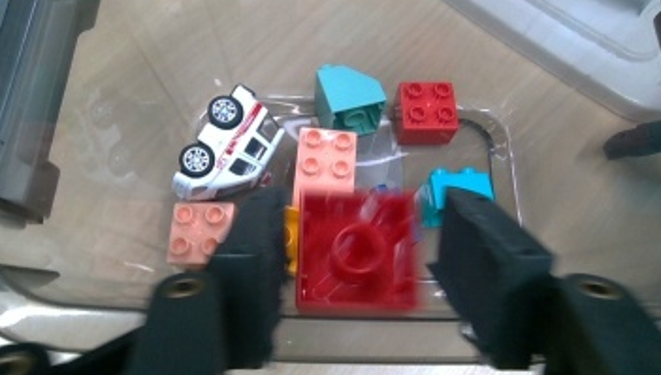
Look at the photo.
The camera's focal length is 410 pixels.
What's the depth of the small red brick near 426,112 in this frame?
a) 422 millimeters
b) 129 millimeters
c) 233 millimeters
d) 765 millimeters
c)
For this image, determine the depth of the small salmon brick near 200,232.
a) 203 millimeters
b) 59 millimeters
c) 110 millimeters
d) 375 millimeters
a)
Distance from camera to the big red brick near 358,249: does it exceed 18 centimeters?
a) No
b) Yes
a)
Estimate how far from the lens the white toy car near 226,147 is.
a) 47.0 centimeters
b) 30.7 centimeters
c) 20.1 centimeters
c)
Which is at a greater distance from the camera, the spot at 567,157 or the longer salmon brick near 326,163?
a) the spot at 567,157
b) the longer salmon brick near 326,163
a)
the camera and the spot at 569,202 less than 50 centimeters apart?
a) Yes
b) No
a)
